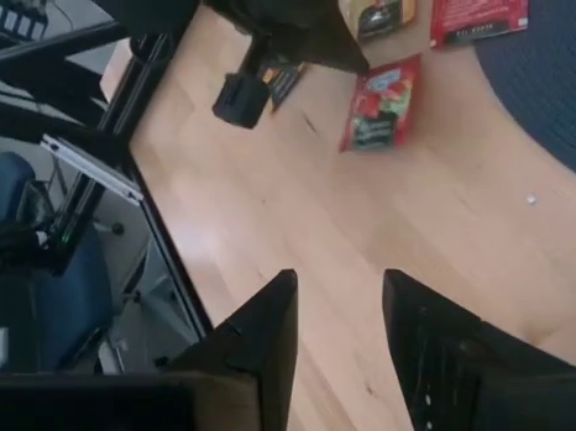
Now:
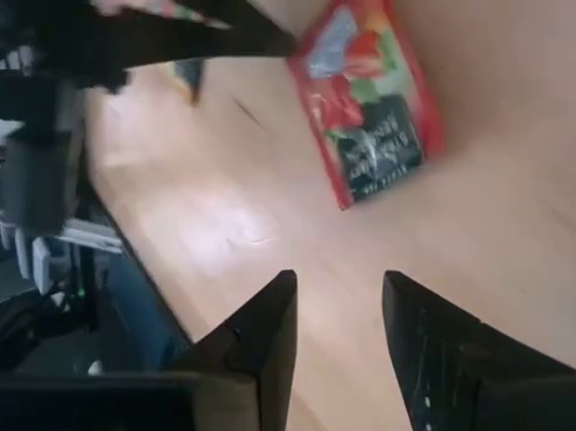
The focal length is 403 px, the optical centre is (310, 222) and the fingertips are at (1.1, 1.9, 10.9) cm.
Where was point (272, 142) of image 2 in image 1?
[319, 143]
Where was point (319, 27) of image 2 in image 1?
[382, 71]
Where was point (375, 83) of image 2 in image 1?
[391, 104]
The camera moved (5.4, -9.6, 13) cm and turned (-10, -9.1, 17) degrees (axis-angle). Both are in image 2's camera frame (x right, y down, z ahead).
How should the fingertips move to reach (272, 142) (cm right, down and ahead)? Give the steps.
Match in image 1: (319, 143)
Lens distortion: small
Without the rotation = (319, 143) rotated by (10, 9.1, -17) degrees = (349, 57)
Disparity in y = 57 − 142 = -85 px
Pixels from centre = 57 − 222 = -165 px
Depth = (focal length × move down − pixels from centre × move ahead) ÷ disparity = (403 × (-9.6) − (-165) × 13) ÷ (-85) = (-3868.8 − (-2145)) ÷ (-85) = -1723.8 ÷ (-85) = 20.3 cm
Right of the camera = (x − centre x) × depth ÷ focal length = (272 − 310) × 20.3 ÷ 403 = -1.9 cm
Down from the camera = (y − centre y) × depth ÷ focal length = (142 − 222) × 20.3 ÷ 403 = -4.0 cm
Offset = (right, down, depth) − fingertips = (-1.9, -4.0, 20.3) − (1.1, 1.9, 10.9) = (-3.0, -5.9, 9.4) cm
Between the fingers? no
